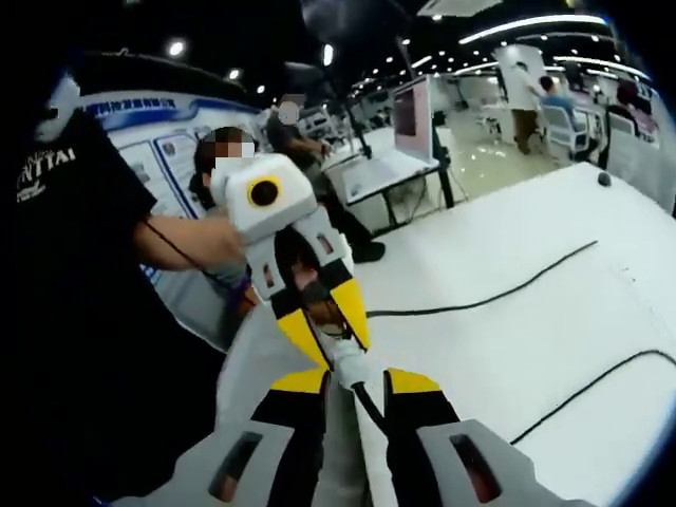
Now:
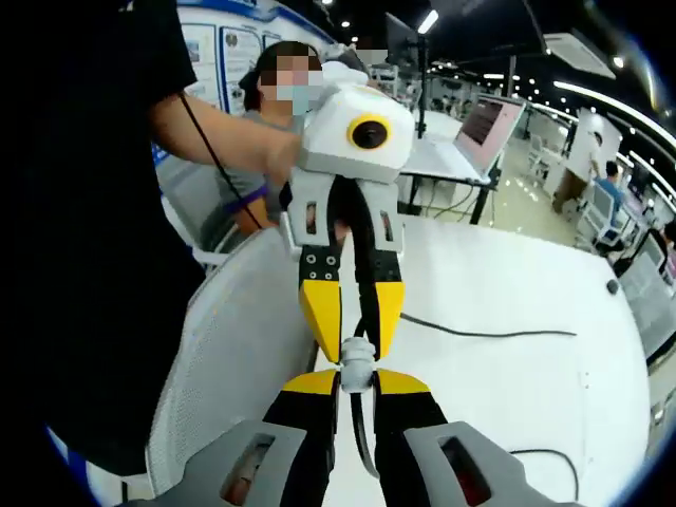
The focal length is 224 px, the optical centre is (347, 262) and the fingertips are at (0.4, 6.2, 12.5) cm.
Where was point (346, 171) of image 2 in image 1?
[275, 226]
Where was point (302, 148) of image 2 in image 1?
[236, 230]
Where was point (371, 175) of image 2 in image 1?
[293, 216]
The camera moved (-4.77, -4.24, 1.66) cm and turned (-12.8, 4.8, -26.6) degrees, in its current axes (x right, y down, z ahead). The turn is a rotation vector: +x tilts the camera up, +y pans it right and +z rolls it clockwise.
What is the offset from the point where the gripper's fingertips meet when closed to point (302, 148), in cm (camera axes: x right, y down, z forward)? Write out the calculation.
Match in image 1: (236, 230)
Lens distortion: too large to triangulate
Depth ~ 13.2 cm
Right of the camera ~ -3.0 cm
Down from the camera ~ -7.5 cm
Offset = (right, down, depth) - fingertips = (-3.0, -7.5, 13.2) - (0.4, 6.2, 12.5) = (-3.4, -13.7, 0.7) cm
If I closed now, would that point be between the fingertips? no
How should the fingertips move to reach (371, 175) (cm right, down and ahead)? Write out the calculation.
Match in image 1: (293, 216)
Lens distortion: small
With the camera's turn undone = (293, 216) rotated by (12.8, -4.8, 26.6) degrees = (309, 134)
Parallax in x = 309 - 371 = -62 px
Pixels from centre = 309 - 347 = -38 px
Depth = (focal length * move right - pixels from centre * move ahead) / parallax = (224 * (-4.77) - (-38) * 1.66) / (-62) = (-1068.48 - (-63.08)) / (-62) = -1005.4 / (-62) = 16.2 cm
Right of the camera ~ 1.8 cm
Down from the camera ~ -6.7 cm
Offset = (right, down, depth) - fingertips = (1.8, -6.7, 16.2) - (0.4, 6.2, 12.5) = (1.4, -12.9, 3.7) cm
If I closed now, would that point be between the fingertips? no
